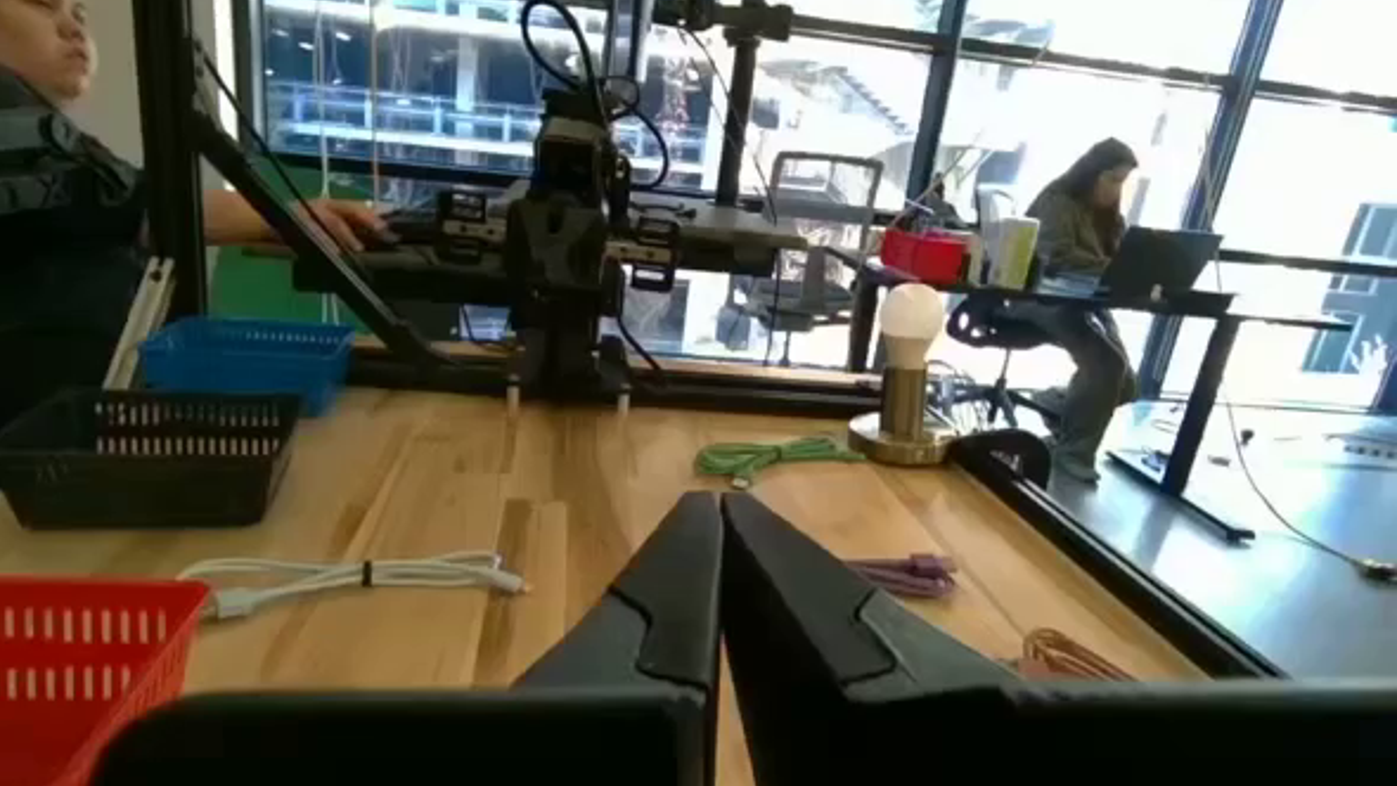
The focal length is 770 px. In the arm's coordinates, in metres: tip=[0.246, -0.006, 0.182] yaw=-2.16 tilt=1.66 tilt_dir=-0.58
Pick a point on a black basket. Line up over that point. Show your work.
Black basket: at (121, 458)
Going straight down, the gripper lands: below the image
Offset right in the image ≈ -0.301 m
Offset up in the image ≈ 0.304 m
Image right, in the arm's axes = (cos(yaw), sin(yaw)) = (cos(-2.16), sin(-2.16)) = (-0.556, -0.831)
Image up, in the arm's axes = (-sin(yaw), cos(yaw)) = (0.831, -0.556)
Move = offset right * image right + offset up * image up = -0.301 * (-0.556, -0.831) + 0.304 * (0.831, -0.556) = (0.420, 0.081) m
New position = tip + move = (0.246, -0.006) + (0.420, 0.081) = (0.666, 0.075) m
Distance to move = sqrt(0.420^2 + 0.081^2) = 0.428 m
Already lined up (within 0.02 m)? 0.428 >= 0.02, so no
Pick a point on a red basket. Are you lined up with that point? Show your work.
Red basket: at (31, 661)
Going straight down, the gripper lands: below the image
Offset right in the image ≈ -0.248 m
Offset up in the image ≈ 0.167 m
Image right, in the arm's axes = (cos(yaw), sin(yaw)) = (cos(-2.16), sin(-2.16)) = (-0.556, -0.831)
Image up, in the arm's axes = (-sin(yaw), cos(yaw)) = (0.831, -0.556)
Move = offset right * image right + offset up * image up = -0.248 * (-0.556, -0.831) + 0.167 * (0.831, -0.556) = (0.277, 0.113) m
New position = tip + move = (0.246, -0.006) + (0.277, 0.113) = (0.523, 0.107) m
Distance to move = sqrt(0.277^2 + 0.113^2) = 0.299 m
Lined up (within 0.02 m)? 0.299 >= 0.02, so no
